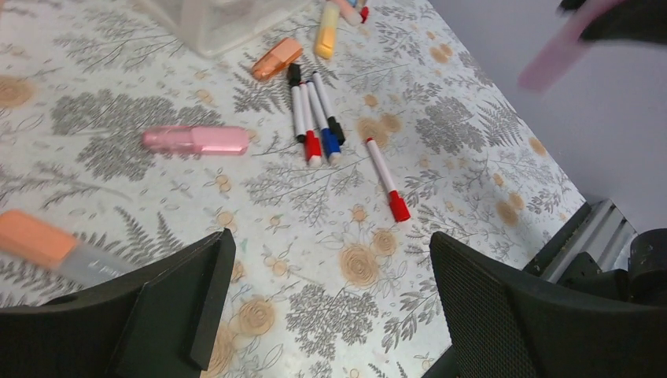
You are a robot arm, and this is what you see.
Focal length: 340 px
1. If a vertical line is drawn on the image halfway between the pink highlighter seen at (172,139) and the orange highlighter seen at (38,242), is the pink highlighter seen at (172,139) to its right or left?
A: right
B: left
A: right
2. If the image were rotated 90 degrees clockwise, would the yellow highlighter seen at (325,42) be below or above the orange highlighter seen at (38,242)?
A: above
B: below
B: below
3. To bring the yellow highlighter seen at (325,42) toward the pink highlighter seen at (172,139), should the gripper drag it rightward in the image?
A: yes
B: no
B: no
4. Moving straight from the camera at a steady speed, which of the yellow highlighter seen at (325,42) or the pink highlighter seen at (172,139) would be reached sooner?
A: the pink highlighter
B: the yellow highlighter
A: the pink highlighter
